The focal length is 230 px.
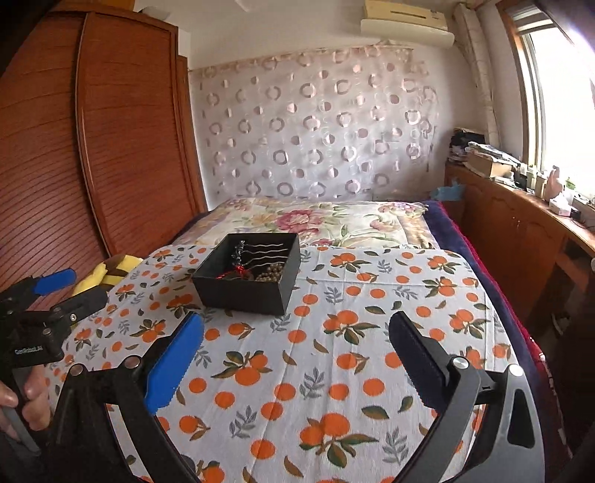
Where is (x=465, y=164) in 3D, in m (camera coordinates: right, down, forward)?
(1.435, -0.728, 1.449)

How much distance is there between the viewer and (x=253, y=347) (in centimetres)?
24.8

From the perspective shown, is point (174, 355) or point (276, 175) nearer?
point (174, 355)

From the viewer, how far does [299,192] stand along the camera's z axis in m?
2.197

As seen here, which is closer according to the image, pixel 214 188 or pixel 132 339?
pixel 132 339

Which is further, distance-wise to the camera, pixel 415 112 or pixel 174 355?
pixel 415 112

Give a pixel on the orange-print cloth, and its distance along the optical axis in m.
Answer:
(335, 371), 0.209 m

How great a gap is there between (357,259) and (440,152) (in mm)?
2060

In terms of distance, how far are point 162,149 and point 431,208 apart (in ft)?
5.277

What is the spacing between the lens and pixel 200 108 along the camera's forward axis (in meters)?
1.873

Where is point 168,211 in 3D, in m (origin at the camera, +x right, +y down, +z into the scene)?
(-0.722, -0.222, 1.135)

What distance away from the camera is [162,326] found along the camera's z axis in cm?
27.9

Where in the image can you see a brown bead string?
[273,273]

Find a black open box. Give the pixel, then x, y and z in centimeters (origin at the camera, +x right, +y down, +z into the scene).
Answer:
(244, 293), at (-6.5, 5.4, 27.8)

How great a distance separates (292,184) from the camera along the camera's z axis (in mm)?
2173

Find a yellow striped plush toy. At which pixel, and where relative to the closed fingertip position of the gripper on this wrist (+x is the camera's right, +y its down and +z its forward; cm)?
(112, 273), offset (-55.7, 3.2, 39.5)

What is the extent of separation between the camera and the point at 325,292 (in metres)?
0.320

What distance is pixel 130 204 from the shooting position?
854 mm

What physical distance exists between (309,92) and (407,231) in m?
1.540

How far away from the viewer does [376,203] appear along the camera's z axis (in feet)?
4.353

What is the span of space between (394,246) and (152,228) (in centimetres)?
117.2
